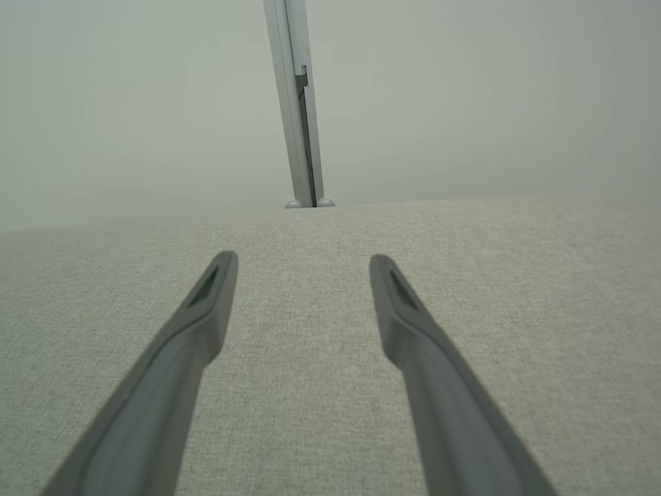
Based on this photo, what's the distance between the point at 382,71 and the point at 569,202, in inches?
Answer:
14.4
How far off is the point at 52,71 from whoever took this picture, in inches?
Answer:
24.1
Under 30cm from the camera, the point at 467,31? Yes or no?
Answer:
no
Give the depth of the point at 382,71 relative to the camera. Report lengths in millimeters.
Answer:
582
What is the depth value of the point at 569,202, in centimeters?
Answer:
38.6
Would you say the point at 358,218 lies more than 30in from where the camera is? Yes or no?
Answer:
no
